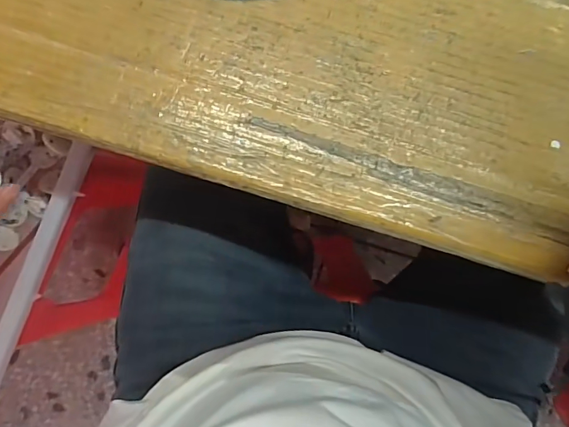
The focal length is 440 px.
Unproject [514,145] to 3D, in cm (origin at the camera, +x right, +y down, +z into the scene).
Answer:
(13.3, -4.0, 25.4)

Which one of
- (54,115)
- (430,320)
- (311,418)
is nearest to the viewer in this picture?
(54,115)

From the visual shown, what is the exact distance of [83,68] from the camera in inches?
9.62

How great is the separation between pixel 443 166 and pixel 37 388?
106.9cm

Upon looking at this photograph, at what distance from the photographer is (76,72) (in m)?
0.244

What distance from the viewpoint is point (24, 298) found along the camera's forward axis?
0.483 metres

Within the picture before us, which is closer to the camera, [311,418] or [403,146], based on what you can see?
[403,146]

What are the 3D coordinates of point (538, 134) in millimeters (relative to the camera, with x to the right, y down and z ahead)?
(148, -47, 256)

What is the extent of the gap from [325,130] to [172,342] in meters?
0.260

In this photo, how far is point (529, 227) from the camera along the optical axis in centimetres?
25.7

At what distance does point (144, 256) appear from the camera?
0.439 meters

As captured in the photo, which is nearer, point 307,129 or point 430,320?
point 307,129

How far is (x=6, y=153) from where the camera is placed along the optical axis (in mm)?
495

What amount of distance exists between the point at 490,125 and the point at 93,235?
3.040ft

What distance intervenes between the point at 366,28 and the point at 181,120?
0.404 feet

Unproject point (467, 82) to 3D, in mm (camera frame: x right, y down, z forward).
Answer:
(108, -78, 255)

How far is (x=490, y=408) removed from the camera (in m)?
0.424

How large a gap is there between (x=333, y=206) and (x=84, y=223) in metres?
0.871

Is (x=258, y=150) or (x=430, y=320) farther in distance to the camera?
(x=430, y=320)

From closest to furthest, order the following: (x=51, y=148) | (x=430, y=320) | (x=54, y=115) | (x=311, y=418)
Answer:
1. (x=54, y=115)
2. (x=311, y=418)
3. (x=430, y=320)
4. (x=51, y=148)

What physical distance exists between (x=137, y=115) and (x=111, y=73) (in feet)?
0.096

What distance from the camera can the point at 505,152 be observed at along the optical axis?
25.5 cm

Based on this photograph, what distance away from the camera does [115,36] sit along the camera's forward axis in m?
0.245
